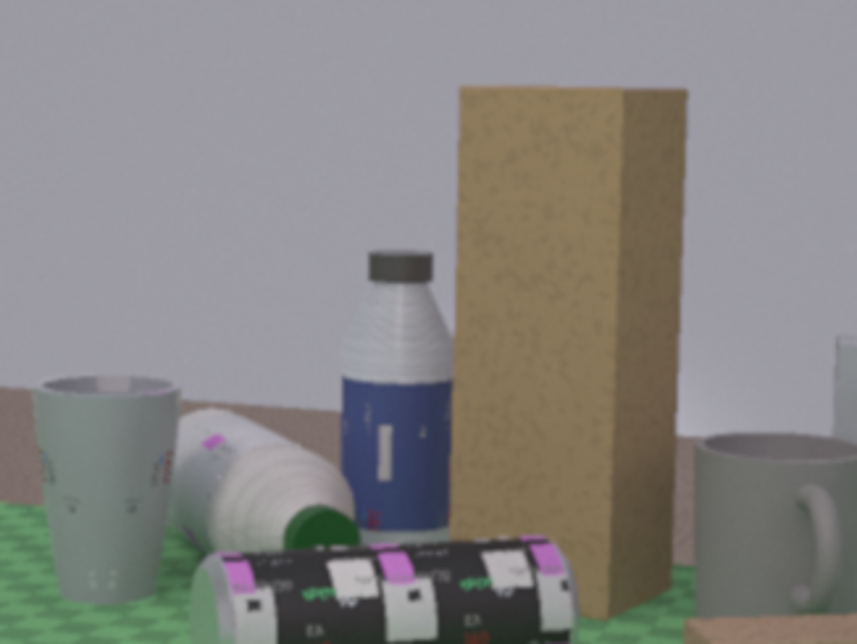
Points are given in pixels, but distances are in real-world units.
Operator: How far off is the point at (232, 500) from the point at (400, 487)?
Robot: 100 millimetres
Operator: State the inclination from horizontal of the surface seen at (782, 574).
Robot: 89°
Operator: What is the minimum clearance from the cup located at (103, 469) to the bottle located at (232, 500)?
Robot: 16 millimetres
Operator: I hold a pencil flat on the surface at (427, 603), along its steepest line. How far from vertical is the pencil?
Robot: 25°
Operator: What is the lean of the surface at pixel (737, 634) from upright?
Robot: 88°
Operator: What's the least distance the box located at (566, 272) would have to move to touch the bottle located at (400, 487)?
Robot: 36 millimetres
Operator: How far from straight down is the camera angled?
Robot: 83°
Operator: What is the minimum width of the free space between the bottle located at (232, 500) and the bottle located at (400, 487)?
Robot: 16 millimetres
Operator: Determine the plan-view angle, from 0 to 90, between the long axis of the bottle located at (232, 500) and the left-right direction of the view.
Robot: 67°
